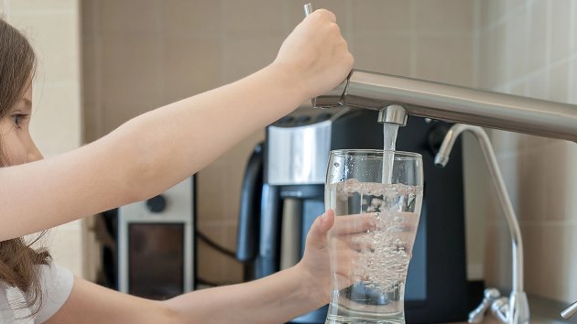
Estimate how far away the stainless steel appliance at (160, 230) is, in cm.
153.0
